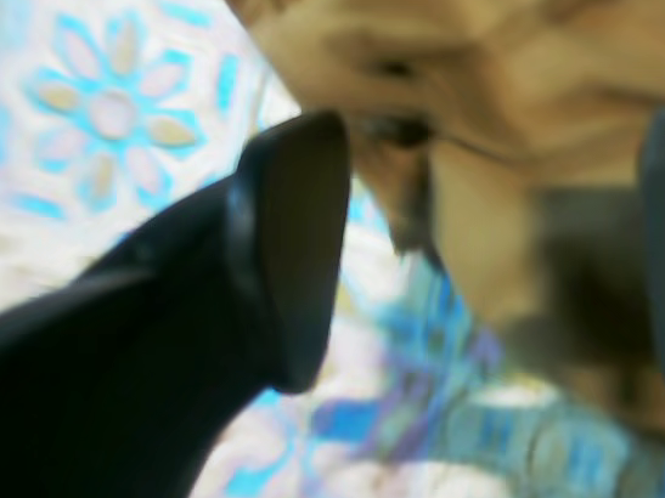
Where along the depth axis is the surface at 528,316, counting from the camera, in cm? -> 17.4 cm
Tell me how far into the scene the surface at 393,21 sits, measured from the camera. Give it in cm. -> 17.9 cm
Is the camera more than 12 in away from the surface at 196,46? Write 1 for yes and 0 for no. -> 0
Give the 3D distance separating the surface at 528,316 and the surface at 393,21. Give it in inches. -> 3.5 in
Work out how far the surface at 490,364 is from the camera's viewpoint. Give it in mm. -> 194 mm
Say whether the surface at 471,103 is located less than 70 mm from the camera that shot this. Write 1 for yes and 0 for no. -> 0
